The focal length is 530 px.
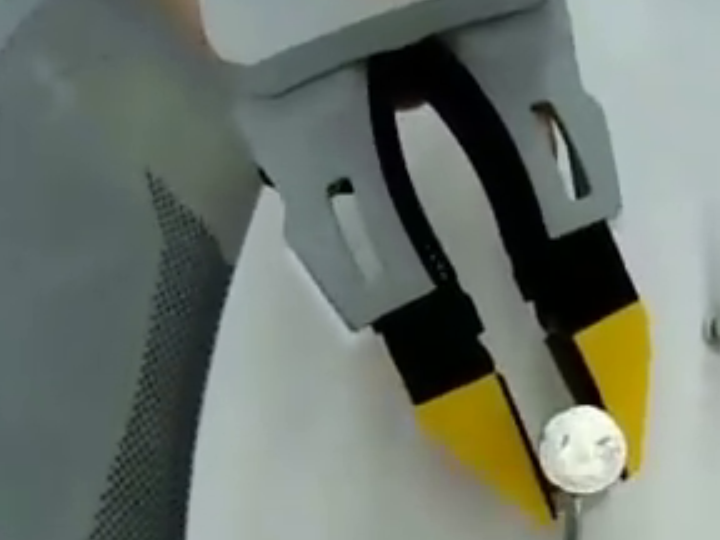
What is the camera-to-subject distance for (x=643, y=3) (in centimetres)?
24.4

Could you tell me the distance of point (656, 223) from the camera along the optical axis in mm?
180

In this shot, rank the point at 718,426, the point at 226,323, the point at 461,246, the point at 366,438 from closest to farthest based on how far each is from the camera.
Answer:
the point at 718,426, the point at 366,438, the point at 461,246, the point at 226,323

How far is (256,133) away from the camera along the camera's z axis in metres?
0.112

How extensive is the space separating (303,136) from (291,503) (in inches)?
5.09

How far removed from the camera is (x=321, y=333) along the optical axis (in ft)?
0.672

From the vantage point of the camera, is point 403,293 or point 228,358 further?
point 228,358

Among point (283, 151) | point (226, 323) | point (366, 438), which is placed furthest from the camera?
point (226, 323)

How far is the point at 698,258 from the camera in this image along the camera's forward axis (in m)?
0.168

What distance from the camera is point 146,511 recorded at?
0.304 m

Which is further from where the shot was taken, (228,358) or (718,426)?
(228,358)

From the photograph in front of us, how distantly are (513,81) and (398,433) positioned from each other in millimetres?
120

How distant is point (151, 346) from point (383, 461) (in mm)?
206

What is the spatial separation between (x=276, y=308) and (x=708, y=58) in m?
0.237

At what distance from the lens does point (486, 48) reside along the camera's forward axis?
11.2cm

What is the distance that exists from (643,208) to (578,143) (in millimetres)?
92

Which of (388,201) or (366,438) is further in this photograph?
(366,438)

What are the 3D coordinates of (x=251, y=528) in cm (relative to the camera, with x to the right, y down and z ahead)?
(-4.6, 9.1, 18.0)

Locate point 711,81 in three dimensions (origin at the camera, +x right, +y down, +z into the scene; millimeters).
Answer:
(157, -101, 206)

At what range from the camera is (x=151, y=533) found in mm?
306

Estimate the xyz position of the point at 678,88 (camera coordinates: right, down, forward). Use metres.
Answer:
(0.140, -0.093, 0.209)

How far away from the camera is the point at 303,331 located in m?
0.208

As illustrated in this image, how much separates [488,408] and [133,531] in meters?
0.286
